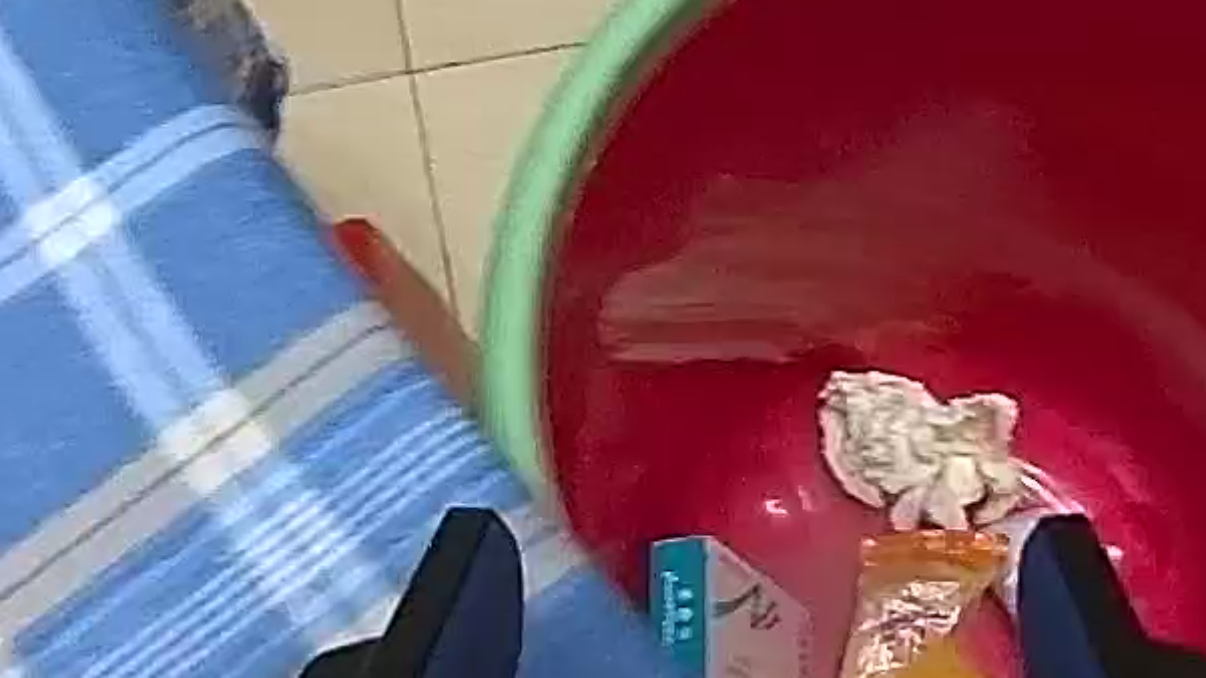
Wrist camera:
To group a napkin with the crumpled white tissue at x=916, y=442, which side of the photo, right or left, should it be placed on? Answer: Right
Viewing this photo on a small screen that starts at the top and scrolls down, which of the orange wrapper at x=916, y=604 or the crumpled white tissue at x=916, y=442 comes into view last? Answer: The orange wrapper
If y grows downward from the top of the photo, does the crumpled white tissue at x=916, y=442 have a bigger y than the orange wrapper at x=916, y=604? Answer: No
